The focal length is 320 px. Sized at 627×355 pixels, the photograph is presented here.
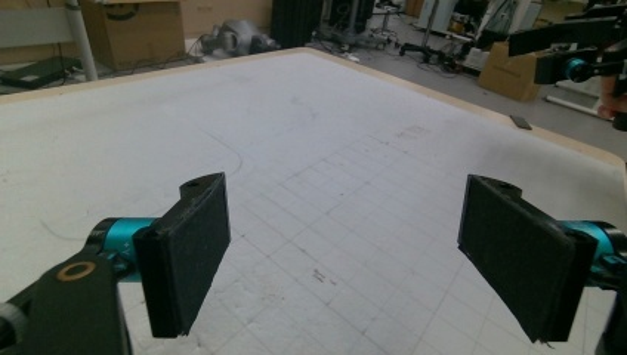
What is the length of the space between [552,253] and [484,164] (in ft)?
1.00

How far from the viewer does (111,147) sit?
27.7cm

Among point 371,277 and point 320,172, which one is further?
point 320,172

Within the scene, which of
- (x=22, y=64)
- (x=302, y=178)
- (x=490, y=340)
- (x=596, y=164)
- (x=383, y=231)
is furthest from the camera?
(x=22, y=64)

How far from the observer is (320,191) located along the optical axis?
264 mm

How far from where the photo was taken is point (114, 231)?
76 mm

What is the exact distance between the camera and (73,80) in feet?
5.89

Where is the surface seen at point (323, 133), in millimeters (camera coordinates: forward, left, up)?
(347, -10, 47)

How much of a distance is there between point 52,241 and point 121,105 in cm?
19.4

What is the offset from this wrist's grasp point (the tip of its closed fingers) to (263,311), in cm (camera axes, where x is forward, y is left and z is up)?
(5.9, 3.6, -6.5)

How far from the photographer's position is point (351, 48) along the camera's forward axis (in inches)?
137.63

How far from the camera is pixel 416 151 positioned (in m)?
0.34

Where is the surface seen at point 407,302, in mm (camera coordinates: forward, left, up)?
(189, -55, -74)

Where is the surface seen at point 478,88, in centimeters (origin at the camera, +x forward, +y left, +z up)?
(294.7, -151.9, 82.8)

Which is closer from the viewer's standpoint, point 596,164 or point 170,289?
point 170,289

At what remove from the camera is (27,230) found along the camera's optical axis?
0.20m

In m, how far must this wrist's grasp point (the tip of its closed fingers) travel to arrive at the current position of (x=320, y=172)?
0.17

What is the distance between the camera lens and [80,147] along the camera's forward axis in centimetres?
27.1

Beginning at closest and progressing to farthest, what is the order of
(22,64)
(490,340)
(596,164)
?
1. (490,340)
2. (596,164)
3. (22,64)

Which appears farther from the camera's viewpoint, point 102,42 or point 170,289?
point 102,42

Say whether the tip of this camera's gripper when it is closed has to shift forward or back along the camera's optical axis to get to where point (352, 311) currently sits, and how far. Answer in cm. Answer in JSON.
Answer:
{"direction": "forward", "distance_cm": 6.6}

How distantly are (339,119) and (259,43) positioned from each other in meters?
2.29

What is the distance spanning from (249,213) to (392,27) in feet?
15.26

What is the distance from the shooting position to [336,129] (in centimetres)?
36.0

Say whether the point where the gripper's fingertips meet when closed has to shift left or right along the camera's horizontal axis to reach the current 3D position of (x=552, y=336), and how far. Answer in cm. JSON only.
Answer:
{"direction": "right", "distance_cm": 4.0}

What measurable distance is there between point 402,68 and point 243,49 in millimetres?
1585

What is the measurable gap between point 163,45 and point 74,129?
2.30m
